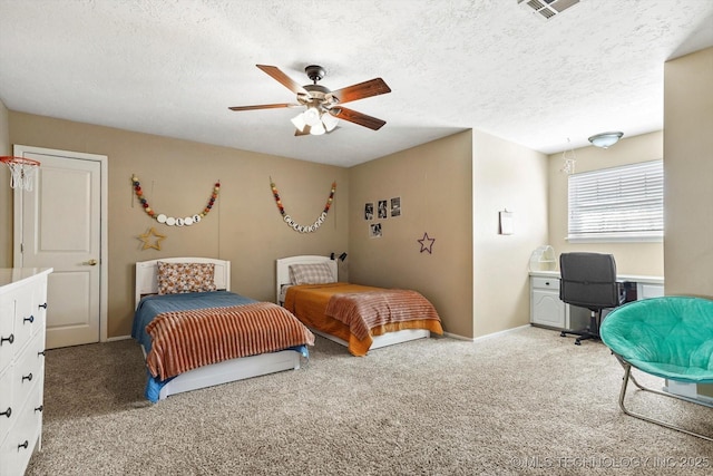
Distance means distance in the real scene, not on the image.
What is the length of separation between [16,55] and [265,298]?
3509mm

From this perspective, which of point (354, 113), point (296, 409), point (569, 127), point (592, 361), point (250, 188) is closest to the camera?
point (296, 409)

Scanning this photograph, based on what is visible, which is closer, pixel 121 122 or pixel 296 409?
pixel 296 409

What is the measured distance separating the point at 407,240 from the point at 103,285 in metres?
3.67

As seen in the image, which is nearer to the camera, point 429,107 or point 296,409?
point 296,409

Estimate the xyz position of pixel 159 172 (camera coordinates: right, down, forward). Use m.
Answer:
(-2.39, -0.80, 4.32)

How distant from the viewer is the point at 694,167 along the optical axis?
2480mm

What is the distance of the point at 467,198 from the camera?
4.09 meters

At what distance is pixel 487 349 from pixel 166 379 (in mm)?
2983

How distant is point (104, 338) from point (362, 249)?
11.5ft

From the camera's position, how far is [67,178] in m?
3.79

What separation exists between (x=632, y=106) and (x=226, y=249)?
15.8 feet

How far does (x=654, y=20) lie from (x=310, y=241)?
14.5 ft

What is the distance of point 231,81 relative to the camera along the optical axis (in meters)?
2.88

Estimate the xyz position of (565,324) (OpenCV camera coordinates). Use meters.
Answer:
(2.59, 1.08, 4.40)

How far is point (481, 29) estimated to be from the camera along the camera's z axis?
221cm

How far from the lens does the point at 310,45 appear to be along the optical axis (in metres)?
2.37

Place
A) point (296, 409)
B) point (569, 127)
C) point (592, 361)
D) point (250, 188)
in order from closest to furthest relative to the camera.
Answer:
point (296, 409) < point (592, 361) < point (569, 127) < point (250, 188)

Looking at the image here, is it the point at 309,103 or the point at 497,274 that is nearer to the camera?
the point at 309,103

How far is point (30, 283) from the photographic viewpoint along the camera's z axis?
1.62 meters

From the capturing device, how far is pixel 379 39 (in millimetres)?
2318

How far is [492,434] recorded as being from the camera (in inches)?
81.0

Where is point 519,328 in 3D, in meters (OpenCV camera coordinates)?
(2.10, 1.16, 4.57)
